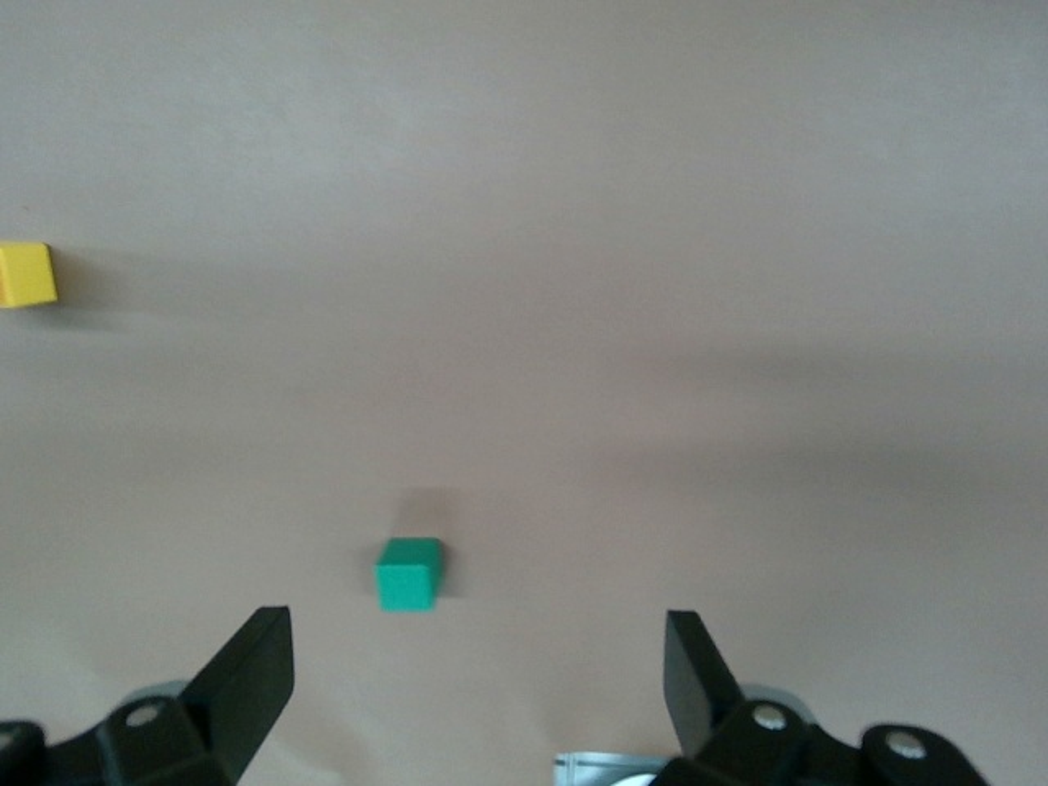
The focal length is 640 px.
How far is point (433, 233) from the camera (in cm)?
52.9
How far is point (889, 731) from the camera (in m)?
0.100
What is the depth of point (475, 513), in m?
0.604
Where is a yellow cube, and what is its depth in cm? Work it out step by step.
Location: (25, 274)
Opposite edges: (29, 243), (29, 307)
Size in pixels = 307 - 243 = 64 px
Physical size: about 5.4 cm
Depth = focal length * physical size / size in pixels = 640 * 5.4 / 64 = 54.0 cm
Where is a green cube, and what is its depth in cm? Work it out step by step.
Location: (408, 577)
Opposite edges: (408, 537), (408, 611)
Size in pixels = 611 - 537 = 74 px
Physical size: about 6.7 cm
Depth = focal length * physical size / size in pixels = 640 * 6.7 / 74 = 57.9 cm
